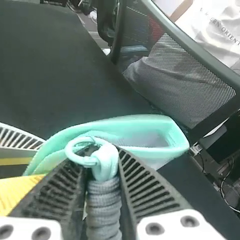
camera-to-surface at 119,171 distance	10.4 cm
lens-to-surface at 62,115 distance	40.6 cm
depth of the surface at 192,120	56.9 cm
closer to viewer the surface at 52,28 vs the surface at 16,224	the surface at 16,224
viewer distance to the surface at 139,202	8.4 cm
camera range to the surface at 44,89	42.5 cm
